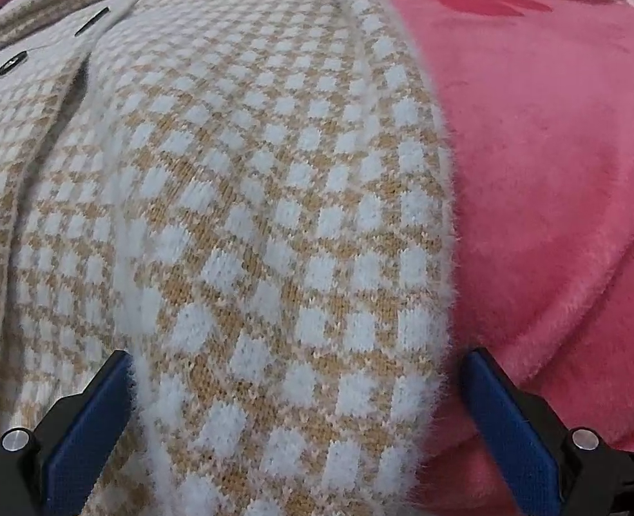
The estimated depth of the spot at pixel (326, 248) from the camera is 0.105 metres.
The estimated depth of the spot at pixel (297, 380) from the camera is 0.090 metres.
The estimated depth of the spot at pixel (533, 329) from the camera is 0.106 metres.
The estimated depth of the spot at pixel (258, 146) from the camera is 0.127 metres.
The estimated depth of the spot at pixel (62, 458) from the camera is 0.062 metres.
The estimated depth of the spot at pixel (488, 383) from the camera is 0.093 metres.
